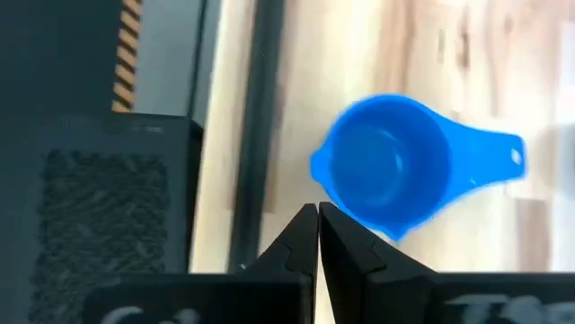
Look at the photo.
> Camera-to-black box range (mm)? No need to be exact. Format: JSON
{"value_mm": 454}
